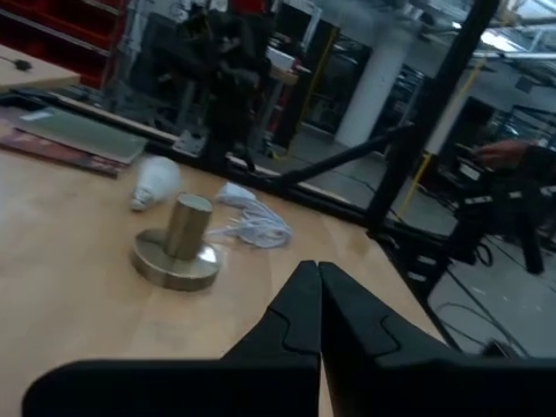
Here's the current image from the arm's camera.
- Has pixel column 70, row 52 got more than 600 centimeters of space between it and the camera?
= no
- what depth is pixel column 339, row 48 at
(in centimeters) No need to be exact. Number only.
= 472
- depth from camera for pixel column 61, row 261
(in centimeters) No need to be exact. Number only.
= 35
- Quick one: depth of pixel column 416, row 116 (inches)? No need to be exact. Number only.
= 29
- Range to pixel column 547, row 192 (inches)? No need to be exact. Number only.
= 27
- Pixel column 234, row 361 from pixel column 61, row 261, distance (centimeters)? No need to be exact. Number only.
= 38
